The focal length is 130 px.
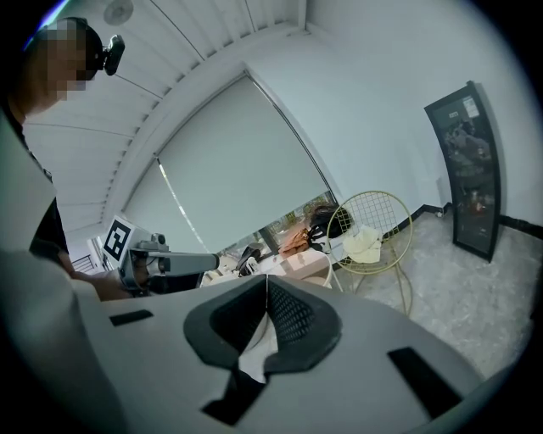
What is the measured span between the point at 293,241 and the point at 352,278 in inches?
27.34

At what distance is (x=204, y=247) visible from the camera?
1651 mm

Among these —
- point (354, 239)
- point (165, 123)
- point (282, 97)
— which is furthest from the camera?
point (165, 123)

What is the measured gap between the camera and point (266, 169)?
1340 mm

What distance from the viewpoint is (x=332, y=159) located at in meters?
1.036

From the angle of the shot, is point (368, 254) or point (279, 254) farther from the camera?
point (279, 254)

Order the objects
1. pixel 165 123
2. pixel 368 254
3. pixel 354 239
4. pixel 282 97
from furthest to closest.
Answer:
pixel 165 123 → pixel 282 97 → pixel 354 239 → pixel 368 254

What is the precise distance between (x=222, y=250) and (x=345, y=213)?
1521 millimetres

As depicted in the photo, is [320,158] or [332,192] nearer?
[320,158]

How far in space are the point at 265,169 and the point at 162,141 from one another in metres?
1.635

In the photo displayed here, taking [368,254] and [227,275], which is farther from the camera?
[227,275]

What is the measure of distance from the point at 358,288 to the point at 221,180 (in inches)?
69.80

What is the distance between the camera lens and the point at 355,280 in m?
0.975

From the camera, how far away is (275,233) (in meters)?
1.707

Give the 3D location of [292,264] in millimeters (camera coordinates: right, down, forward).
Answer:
(218, 481, 1168)

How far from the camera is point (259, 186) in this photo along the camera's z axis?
138.6cm

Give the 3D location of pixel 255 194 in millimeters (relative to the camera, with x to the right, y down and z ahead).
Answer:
(-150, -212, 1410)

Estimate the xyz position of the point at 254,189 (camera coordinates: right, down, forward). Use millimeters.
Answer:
(-169, -268, 1402)

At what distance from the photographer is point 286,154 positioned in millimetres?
1283

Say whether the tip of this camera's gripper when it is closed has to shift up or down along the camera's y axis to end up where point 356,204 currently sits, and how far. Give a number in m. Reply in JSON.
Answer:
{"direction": "up", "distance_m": 0.137}

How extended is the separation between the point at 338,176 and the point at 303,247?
2.514 ft

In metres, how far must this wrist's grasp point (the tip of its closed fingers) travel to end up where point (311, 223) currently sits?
1.175

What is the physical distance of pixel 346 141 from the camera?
98.2cm

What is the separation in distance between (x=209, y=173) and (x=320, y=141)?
1.257 m

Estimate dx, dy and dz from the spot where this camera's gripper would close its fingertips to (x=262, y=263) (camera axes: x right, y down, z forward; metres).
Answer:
(-0.078, 0.568, 1.440)

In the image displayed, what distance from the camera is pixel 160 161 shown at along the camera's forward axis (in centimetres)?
152.1

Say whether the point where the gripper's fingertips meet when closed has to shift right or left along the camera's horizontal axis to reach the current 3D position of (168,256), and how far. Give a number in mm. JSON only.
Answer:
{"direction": "left", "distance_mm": 136}
